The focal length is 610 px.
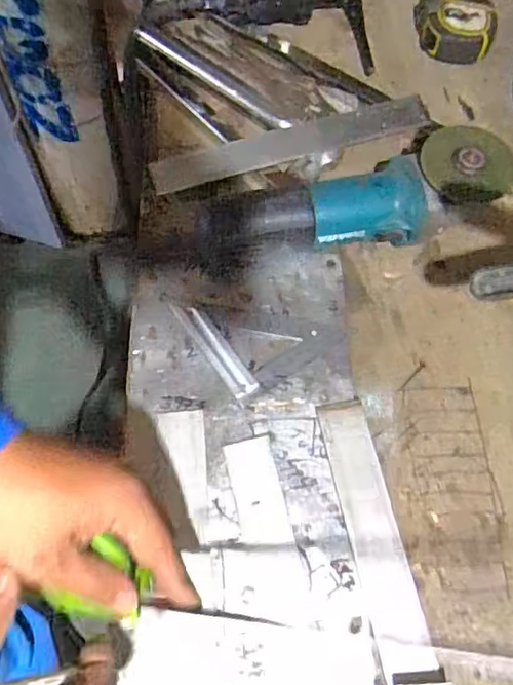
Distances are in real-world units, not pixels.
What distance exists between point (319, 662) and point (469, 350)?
0.29 m

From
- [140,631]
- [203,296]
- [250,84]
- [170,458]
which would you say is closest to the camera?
[140,631]

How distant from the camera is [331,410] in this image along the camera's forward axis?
1.715ft

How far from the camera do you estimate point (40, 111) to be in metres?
1.11

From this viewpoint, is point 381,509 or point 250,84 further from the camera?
point 250,84

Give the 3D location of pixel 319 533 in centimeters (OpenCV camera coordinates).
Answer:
(4.9, 14.9, 49.0)

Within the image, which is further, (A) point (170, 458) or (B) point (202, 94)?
(B) point (202, 94)

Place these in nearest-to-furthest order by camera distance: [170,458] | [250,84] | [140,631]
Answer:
[140,631] < [170,458] < [250,84]

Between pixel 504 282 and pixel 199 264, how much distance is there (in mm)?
268

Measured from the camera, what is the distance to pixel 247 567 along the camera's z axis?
0.48m

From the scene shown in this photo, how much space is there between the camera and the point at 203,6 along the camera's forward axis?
2.215 ft

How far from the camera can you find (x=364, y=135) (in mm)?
615

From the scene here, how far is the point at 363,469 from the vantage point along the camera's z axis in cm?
50.4

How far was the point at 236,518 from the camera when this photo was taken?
49.2 cm

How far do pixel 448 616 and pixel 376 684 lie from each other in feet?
0.24

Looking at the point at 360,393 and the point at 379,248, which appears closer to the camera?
the point at 360,393

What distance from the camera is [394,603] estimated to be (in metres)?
0.47

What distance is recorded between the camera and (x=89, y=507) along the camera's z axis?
33.6 centimetres

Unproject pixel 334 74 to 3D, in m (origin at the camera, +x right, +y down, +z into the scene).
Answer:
(0.087, -0.296, 0.664)

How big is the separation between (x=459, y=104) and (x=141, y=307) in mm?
422

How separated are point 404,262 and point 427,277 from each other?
2.6 centimetres

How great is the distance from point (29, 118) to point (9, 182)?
0.21 m

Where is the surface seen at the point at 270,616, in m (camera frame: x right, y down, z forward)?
(0.010, 0.203, 0.470)
